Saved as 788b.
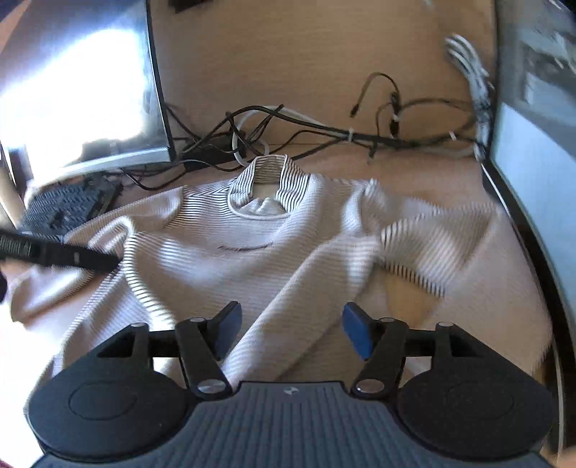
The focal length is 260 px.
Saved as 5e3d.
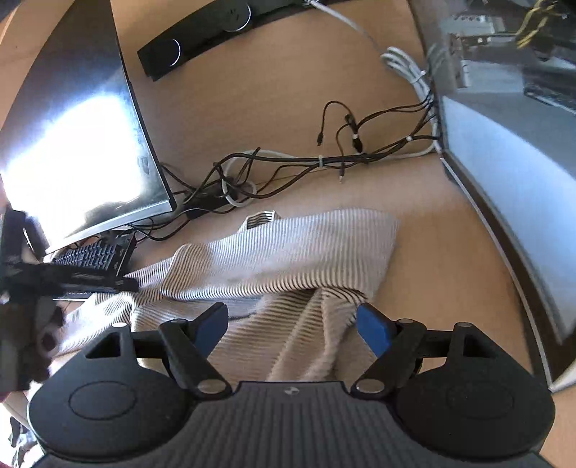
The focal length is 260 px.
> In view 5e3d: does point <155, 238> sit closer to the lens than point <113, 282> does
nope
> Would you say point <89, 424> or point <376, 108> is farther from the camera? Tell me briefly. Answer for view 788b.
Point <376, 108>.
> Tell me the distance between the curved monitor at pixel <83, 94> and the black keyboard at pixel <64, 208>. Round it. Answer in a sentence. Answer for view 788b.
It comes to 22 centimetres.
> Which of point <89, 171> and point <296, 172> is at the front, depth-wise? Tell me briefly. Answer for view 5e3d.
Closer: point <89, 171>
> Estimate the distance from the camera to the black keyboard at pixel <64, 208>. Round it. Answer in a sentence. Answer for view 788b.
I'd estimate 36 centimetres.
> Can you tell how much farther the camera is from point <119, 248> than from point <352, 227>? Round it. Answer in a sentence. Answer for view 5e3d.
Point <119, 248> is farther by 18 centimetres.
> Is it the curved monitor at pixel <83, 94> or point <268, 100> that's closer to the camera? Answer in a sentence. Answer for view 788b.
That's the curved monitor at pixel <83, 94>.
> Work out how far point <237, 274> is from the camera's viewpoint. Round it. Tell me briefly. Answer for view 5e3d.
29 centimetres, roughly.
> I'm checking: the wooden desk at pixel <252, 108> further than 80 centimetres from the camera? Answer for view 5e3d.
nope
